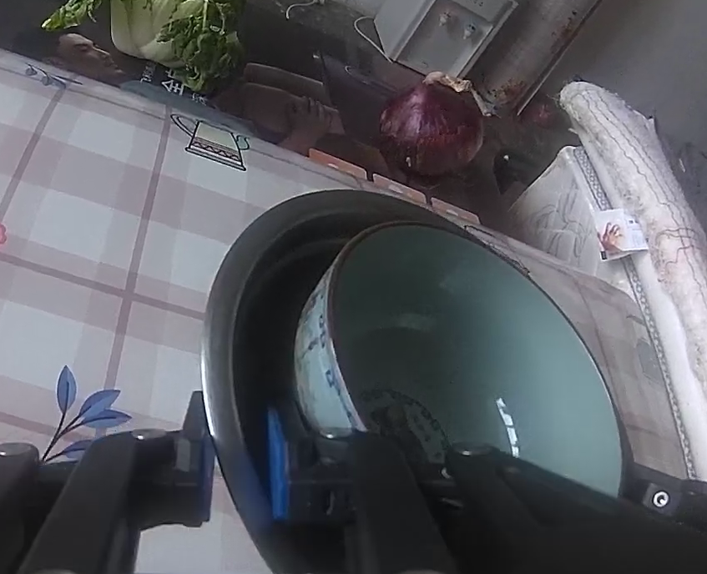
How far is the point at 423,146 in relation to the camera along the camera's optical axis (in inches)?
21.46

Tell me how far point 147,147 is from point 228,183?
5.4 centimetres

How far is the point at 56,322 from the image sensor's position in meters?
0.255

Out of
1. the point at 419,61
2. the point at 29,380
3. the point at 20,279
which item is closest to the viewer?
the point at 29,380

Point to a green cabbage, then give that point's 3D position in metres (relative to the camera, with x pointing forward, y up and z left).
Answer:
[159,12], at (0.442, 0.218, 0.148)

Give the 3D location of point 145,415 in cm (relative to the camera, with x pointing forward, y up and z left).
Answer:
(25.4, -5.6, 8.8)

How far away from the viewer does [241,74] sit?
1.805ft

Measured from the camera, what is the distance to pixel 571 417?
0.667 feet

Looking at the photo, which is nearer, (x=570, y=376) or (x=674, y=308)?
(x=570, y=376)

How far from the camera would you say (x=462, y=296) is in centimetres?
21.6

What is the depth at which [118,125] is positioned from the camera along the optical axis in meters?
0.352

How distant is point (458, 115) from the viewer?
1.796 feet

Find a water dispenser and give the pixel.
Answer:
[451, 17]

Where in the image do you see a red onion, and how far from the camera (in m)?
(434,129), 0.540 m

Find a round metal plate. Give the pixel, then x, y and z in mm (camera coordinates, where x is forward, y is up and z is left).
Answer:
(234, 309), at (152, -6, 29)

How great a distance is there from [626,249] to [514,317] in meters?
0.475

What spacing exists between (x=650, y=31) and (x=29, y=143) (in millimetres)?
2218

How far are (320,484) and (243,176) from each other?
306mm

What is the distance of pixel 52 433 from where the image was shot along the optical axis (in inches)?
8.88

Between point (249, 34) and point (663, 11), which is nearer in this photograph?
point (249, 34)

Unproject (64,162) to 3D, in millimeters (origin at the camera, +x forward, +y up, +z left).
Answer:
(312, 69, 157)
